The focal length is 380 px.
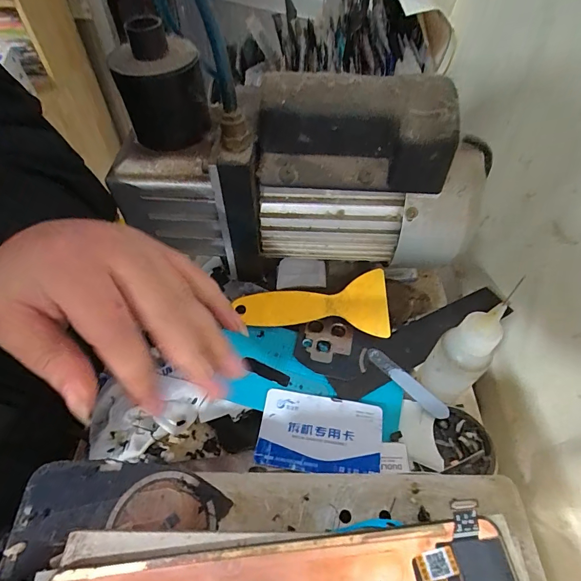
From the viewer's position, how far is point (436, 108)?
23.5cm

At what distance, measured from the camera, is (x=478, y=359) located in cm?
24.5

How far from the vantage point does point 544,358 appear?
322 millimetres

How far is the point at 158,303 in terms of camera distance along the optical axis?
0.194 meters

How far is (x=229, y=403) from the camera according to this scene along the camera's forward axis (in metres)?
0.287

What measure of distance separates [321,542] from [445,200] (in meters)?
0.229

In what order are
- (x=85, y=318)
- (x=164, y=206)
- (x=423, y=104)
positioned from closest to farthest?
(x=85, y=318), (x=423, y=104), (x=164, y=206)

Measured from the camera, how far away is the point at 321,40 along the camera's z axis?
779mm

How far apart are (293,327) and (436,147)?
0.174 meters

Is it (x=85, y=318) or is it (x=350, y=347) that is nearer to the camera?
(x=85, y=318)

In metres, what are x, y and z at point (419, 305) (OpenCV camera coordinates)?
(0.112, 0.013, 0.327)

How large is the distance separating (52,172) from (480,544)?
0.284 meters

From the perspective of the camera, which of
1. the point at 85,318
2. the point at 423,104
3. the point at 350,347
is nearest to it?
the point at 85,318

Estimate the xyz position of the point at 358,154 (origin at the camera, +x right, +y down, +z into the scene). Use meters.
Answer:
(0.047, -0.094, 0.260)

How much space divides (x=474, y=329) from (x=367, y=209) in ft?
0.364

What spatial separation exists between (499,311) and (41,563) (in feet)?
0.878

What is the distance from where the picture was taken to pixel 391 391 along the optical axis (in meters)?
0.291

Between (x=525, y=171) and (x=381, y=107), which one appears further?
(x=525, y=171)

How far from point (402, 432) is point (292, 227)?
0.173 m

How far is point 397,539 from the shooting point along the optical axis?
135 mm

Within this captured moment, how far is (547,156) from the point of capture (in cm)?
33.4

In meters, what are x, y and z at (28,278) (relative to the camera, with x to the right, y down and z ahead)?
(-0.121, -0.005, 0.174)
